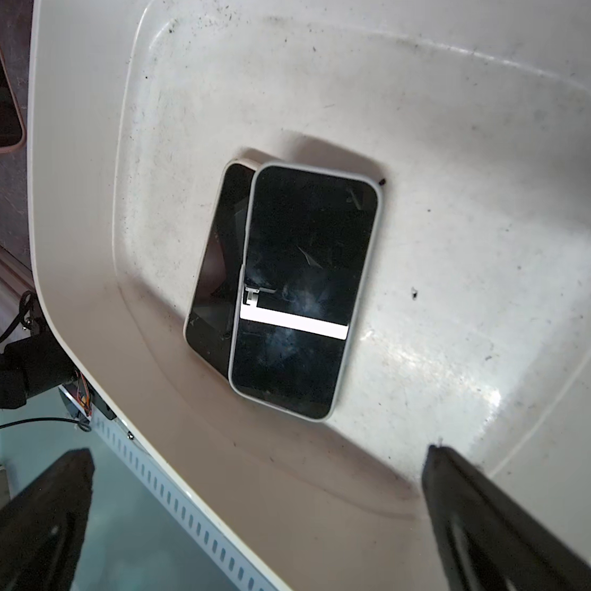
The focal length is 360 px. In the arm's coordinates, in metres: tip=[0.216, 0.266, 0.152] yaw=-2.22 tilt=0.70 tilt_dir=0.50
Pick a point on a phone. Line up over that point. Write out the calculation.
Phone: pixel (314, 209)
Going straight down, the gripper lands at: (403, 324)
Error right in the picture ≈ -0.049 m
Error up in the picture ≈ 0.060 m
Picture right, in the arm's axes = (cos(yaw), sin(yaw)) = (cos(-2.22), sin(-2.22)) = (-0.605, -0.797)
Picture up, in the arm's axes = (-sin(yaw), cos(yaw)) = (0.797, -0.605)
Move = error right * picture right + error up * picture up = -0.049 * (-0.605, -0.797) + 0.060 * (0.797, -0.605) = (0.077, 0.003) m
New position = tip + move = (0.216, 0.266) + (0.077, 0.003) = (0.293, 0.269) m
Length of the move = sqrt(0.077^2 + 0.003^2) = 0.077 m
Lined up to begin with (within 0.02 m)? 0.077 >= 0.02, so no
